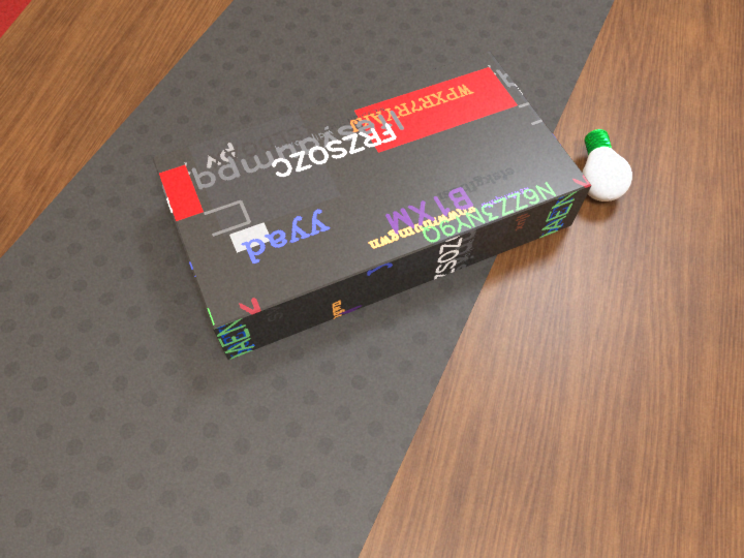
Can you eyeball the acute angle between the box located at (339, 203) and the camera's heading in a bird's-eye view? 65°.
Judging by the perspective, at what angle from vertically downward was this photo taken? 29°.
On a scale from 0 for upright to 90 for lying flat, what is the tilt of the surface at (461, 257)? 0°.
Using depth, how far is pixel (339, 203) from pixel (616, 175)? 0.155 meters.
